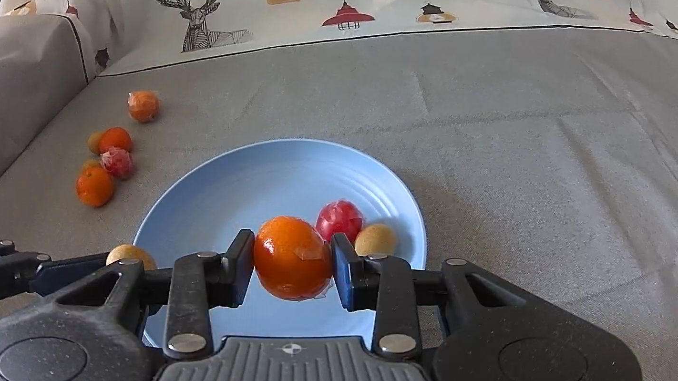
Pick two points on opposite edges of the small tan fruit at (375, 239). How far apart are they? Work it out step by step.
Actual span ≈ 2.6 cm
Edges: (355, 238), (397, 242)
Span in pixels = √((397 - 355)² + (242 - 238)²) = 42 px
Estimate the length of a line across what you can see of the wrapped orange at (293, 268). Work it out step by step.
Actual span ≈ 3.4 cm
Edges: (283, 216), (300, 300)
Span in pixels = √((300 - 283)² + (300 - 216)²) = 86 px
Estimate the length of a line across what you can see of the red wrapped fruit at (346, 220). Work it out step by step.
Actual span ≈ 3.0 cm
Edges: (316, 220), (364, 221)
Span in pixels = √((364 - 316)² + (221 - 220)²) = 48 px
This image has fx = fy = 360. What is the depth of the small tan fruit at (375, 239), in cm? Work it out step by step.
Distance = focal length · actual span / span in pixels = 360 · 2.6 / 42 = 22.3 cm
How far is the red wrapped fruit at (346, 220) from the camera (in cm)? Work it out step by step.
Distance = focal length · actual span / span in pixels = 360 · 3.0 / 48 = 22.5 cm
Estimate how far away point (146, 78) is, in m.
0.51
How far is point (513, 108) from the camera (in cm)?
30.4
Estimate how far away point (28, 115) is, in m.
0.39
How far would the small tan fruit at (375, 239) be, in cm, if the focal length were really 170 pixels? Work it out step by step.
Distance = focal length · actual span / span in pixels = 170 · 2.6 / 42 = 10.5 cm
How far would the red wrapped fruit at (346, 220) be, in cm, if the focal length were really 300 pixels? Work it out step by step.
Distance = focal length · actual span / span in pixels = 300 · 3.0 / 48 = 18.8 cm
